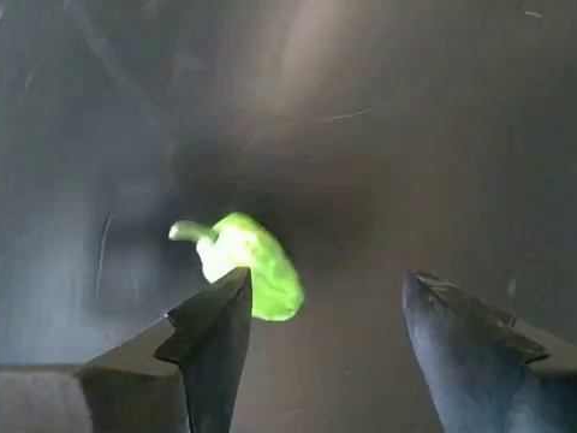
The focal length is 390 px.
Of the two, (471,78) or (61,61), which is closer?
(61,61)

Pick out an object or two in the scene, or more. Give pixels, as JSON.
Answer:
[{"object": "small green pepper", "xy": [249, 265]}]

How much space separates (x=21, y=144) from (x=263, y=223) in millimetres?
81

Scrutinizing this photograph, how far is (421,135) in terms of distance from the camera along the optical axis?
0.475ft

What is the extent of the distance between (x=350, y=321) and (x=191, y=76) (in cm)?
10.5

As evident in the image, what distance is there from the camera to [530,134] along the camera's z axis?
15.2cm

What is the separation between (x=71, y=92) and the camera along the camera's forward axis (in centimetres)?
12.4

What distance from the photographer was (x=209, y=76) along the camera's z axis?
0.426 feet

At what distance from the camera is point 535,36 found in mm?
148

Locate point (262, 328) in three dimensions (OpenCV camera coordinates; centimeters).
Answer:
(-1.0, 4.2, 14.4)

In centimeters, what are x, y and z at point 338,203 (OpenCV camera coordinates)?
(1.8, -0.5, 14.3)

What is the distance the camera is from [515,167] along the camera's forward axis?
153 mm

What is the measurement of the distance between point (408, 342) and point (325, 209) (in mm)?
64

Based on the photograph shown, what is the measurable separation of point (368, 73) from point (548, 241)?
10.4 centimetres

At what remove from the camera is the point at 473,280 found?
156 mm

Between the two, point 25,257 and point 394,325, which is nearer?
point 25,257

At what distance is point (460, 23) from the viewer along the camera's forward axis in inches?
5.59

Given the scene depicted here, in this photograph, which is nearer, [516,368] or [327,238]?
[516,368]
